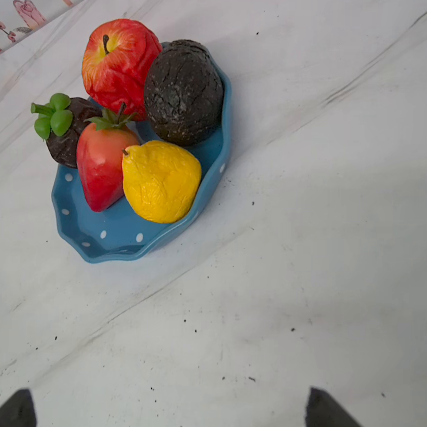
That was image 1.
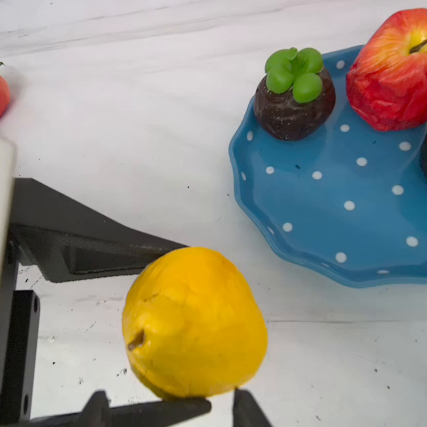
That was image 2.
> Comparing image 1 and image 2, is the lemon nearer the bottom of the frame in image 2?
yes
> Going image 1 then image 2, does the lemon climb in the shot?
no
